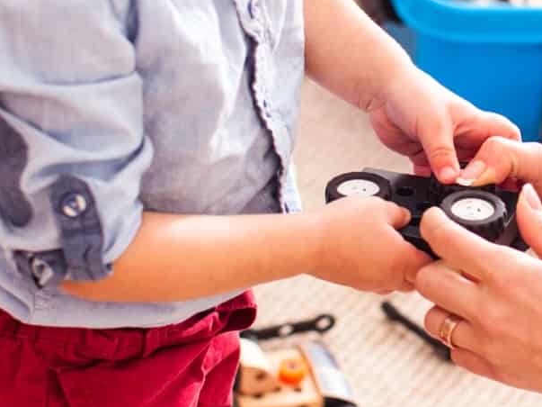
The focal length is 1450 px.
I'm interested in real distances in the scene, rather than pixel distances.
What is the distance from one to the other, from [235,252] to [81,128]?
129 millimetres

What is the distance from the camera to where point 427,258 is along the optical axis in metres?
0.88

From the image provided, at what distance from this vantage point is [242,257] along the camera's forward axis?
2.67ft

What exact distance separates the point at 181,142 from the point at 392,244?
15cm

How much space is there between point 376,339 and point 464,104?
1.41ft

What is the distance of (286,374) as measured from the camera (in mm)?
1282

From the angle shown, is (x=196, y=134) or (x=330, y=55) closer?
(x=196, y=134)

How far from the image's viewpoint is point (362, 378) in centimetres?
135

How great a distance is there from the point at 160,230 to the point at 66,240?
62mm

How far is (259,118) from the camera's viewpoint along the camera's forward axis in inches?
33.5

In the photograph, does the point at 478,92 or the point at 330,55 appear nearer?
the point at 330,55

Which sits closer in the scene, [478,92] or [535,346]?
[535,346]

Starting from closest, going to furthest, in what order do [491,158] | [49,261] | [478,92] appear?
[49,261]
[491,158]
[478,92]

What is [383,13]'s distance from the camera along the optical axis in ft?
5.40

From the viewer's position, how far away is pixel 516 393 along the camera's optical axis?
1334 millimetres

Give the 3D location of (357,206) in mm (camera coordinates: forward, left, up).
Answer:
(860, -51, -2)

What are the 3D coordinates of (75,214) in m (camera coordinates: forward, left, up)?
(0.74, 0.09, 0.00)

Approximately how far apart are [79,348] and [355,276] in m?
0.16

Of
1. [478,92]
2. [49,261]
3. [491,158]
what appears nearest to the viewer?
[49,261]

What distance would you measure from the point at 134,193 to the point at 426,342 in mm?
670

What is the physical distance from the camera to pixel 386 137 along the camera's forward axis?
1.00 metres

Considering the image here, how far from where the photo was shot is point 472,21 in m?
1.43

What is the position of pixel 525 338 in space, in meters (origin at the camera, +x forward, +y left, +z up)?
(0.85, -0.15, -0.08)
